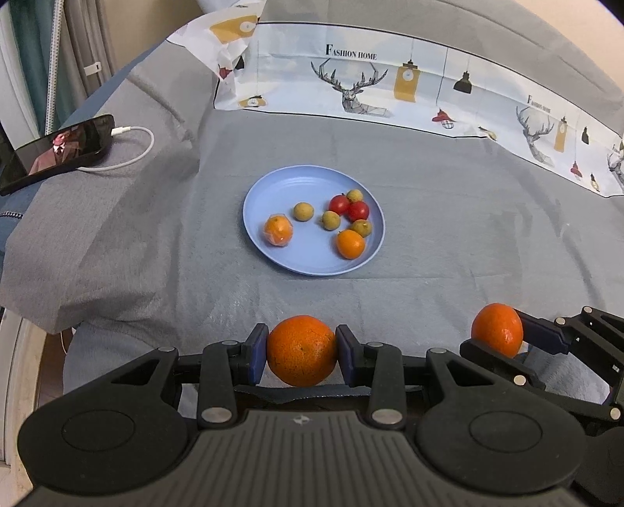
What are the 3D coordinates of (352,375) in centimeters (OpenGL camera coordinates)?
(1.7, -4.0, -9.5)

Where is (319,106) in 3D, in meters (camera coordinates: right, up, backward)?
(0.036, 0.346, -0.587)

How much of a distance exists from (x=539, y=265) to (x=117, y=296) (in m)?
0.632

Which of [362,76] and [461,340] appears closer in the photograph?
[461,340]

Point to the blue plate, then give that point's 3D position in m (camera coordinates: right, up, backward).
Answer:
[307,259], at (0.005, 0.002, -0.371)

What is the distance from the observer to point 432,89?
61.0cm

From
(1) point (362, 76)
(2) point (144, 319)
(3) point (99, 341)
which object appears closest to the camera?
(3) point (99, 341)

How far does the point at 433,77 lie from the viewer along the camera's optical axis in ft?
1.916

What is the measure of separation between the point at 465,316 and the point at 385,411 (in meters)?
0.354

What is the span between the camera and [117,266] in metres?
0.227

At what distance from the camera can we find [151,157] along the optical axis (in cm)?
27.9

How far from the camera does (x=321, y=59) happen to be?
57.4cm

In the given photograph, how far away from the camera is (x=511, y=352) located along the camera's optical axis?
131mm

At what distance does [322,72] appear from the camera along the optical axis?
60.2cm

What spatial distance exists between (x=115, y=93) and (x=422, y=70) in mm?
675

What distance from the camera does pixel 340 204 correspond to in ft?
1.309

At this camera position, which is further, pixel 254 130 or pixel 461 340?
pixel 254 130

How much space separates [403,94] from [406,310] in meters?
0.582
